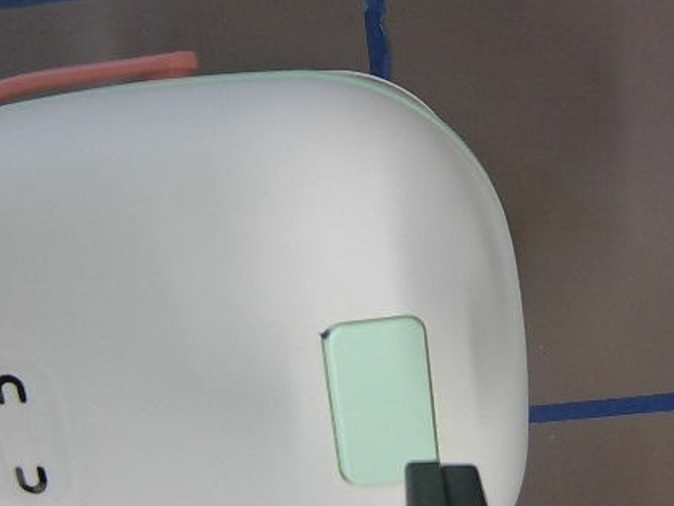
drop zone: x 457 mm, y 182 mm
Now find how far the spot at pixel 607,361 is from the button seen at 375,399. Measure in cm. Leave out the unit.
22.8
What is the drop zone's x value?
The drop zone's x value is 457 mm.
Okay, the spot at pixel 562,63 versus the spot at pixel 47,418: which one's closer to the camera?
spot at pixel 47,418
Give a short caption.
White appliance on a blue-taped brown surface
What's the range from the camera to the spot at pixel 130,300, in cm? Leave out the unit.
18.3
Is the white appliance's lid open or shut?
It looks shut
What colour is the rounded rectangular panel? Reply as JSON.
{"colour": "light green"}
